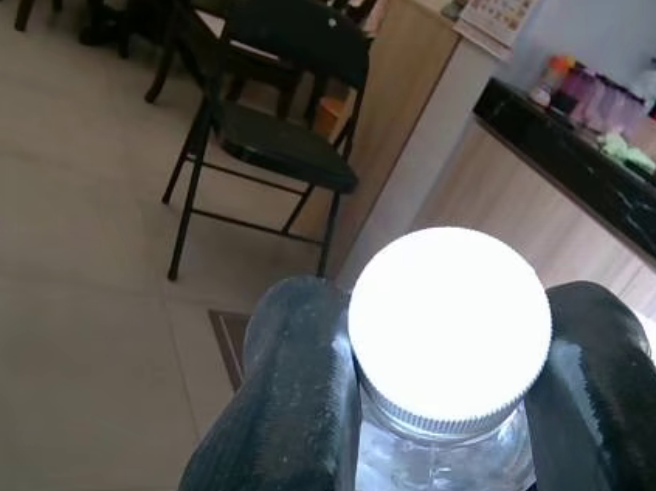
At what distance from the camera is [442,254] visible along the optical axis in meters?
0.086

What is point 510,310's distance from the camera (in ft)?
0.265

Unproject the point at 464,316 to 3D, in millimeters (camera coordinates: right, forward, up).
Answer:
(18, 81, -9)

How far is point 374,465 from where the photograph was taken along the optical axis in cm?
10.3

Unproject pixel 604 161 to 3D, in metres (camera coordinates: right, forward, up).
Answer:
(0.480, 1.057, 0.146)

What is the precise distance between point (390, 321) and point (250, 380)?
2.0 centimetres

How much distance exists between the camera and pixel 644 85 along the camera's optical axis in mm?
1379

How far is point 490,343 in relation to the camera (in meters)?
0.079

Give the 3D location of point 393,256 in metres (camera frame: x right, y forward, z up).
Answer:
(0.009, 0.087, -0.002)

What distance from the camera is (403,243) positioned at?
0.089 m

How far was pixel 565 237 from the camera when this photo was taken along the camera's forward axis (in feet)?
3.667

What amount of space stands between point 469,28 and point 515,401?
1.469m

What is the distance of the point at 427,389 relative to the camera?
7.8cm

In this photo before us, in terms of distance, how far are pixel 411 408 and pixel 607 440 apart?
0.025 metres

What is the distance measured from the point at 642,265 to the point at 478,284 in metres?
1.013

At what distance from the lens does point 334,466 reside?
6.3 centimetres
